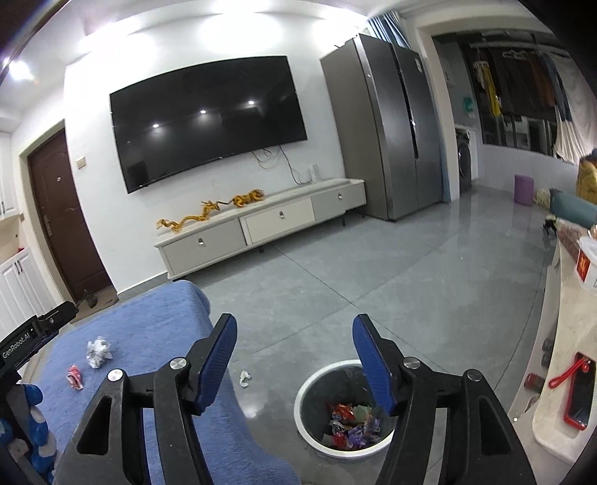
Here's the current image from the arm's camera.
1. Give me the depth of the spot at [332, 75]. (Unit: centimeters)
Close to 164.6 cm.
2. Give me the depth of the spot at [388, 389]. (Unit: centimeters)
Close to 7.1 cm.
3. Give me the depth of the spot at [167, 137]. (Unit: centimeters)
Close to 133.6 cm.
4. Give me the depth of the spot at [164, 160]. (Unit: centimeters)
Close to 139.2 cm.
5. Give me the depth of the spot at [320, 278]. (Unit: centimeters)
Close to 138.1 cm.
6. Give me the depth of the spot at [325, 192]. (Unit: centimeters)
Close to 185.9 cm.
